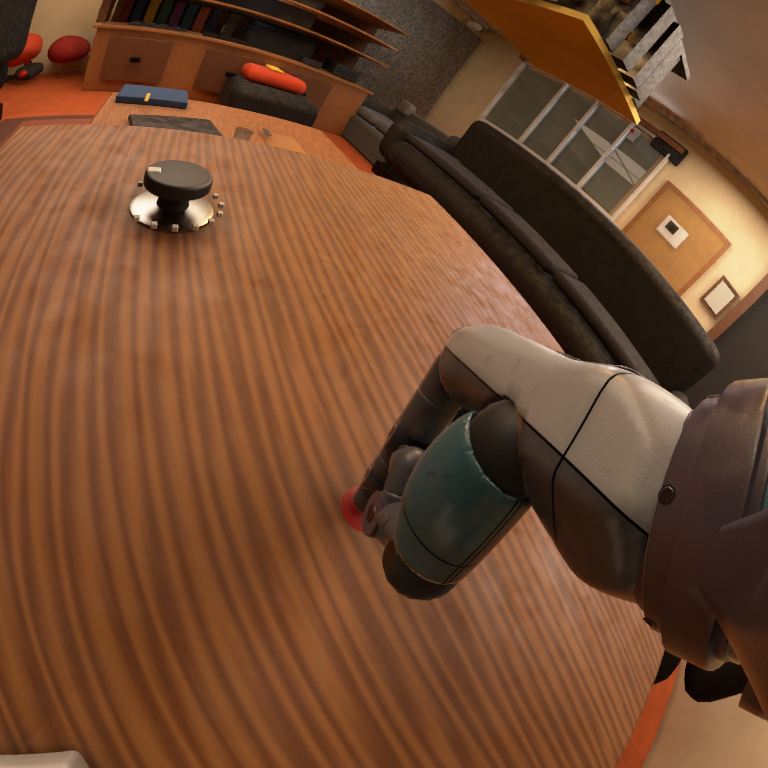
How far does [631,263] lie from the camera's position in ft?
7.674

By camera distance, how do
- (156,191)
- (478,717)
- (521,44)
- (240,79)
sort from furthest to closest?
(240,79)
(521,44)
(156,191)
(478,717)

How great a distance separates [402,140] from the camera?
122.04 inches

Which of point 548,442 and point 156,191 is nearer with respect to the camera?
point 548,442

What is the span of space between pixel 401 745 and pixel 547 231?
353.3 cm

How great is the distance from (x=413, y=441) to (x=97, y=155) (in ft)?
1.604

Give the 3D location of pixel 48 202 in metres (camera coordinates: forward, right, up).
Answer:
(0.201, -0.322, 0.174)

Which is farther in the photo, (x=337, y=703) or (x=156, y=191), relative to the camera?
(x=156, y=191)

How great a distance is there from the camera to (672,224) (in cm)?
282.0

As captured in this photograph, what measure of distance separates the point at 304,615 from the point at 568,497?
153 mm

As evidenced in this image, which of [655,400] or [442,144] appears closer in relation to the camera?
[655,400]

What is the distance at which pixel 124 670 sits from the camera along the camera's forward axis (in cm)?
9.2

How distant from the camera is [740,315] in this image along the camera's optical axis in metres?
2.377

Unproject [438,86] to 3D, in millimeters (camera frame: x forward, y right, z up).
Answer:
(4747, 970, 5297)

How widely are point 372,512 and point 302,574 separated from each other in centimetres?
5.8

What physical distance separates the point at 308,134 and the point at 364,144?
2.249m

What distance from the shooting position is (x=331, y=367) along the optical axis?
273mm

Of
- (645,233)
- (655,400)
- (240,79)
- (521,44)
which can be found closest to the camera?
(655,400)

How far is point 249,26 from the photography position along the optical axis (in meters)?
2.349

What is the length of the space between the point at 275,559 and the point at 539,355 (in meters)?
0.160

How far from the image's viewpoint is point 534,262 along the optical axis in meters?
2.358

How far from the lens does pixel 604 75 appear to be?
1.288 m

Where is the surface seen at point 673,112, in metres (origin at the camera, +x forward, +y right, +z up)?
(2.286, 3.386, 3.175)
